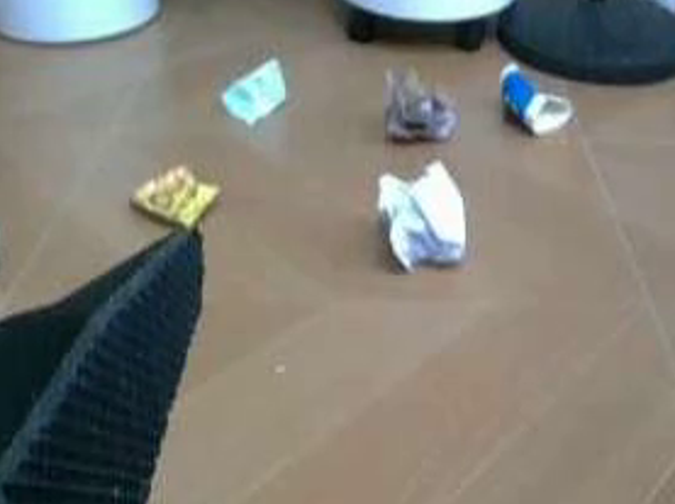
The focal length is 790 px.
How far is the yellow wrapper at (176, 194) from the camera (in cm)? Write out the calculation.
Physical span ≈ 8.5 cm
Edges: (160, 220), (191, 171)
Apparent span = √((191 - 160)² + (220 - 171)²) = 58 px
Distance from the camera = focal length · physical span / apparent span = 790 · 8.5 / 58 = 115.8 cm
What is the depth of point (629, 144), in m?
1.35
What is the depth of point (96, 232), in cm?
107.5
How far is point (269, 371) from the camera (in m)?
0.88
